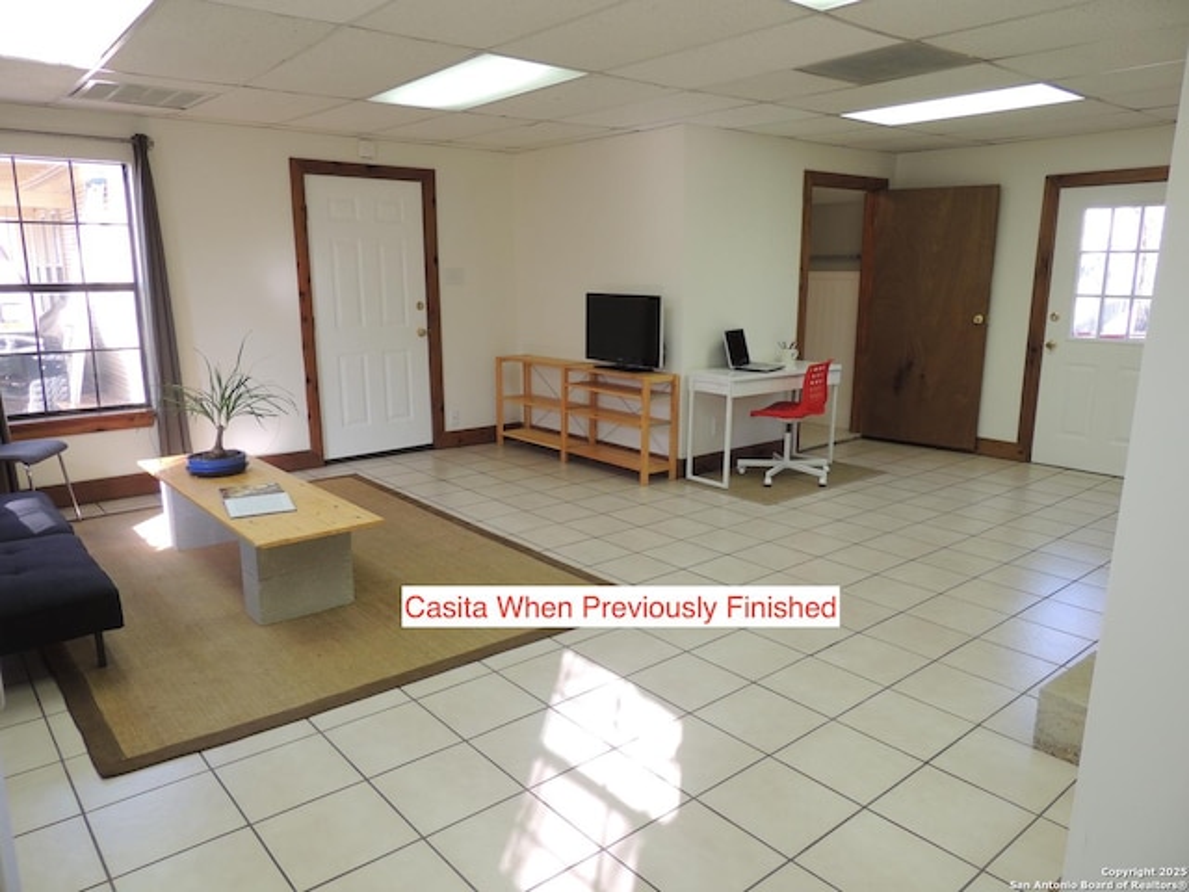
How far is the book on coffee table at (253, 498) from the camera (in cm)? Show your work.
Opposite edges: (223, 505), (291, 497)
Real size ≈ 30.1 cm
Size in the image = √((291 - 223)² + (505 - 497)²) = 68 px
Focal length ≈ 820 px
Distance = focal length · real size / size in the image = 820 · 30.1 / 68 = 363.0 cm
